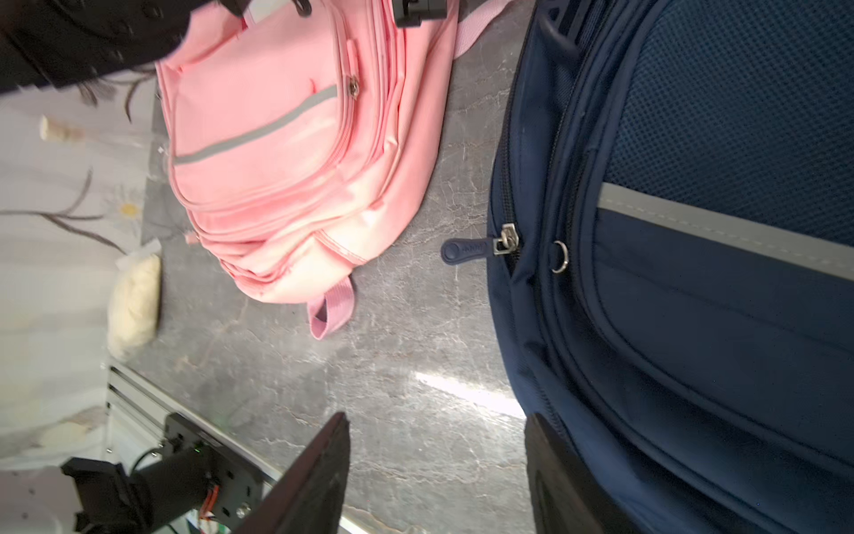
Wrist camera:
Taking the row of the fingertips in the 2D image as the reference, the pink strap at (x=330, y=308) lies above it.
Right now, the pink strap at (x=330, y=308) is 0.185 metres from the gripper tips.
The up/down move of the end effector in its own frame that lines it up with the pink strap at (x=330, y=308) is 0.061 metres down.
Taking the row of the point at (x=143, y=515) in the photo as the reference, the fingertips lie above it.
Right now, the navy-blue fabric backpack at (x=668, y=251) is 0.126 metres from the gripper tips.
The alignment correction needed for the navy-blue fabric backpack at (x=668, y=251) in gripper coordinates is 0.106 metres right and 0.032 metres up.
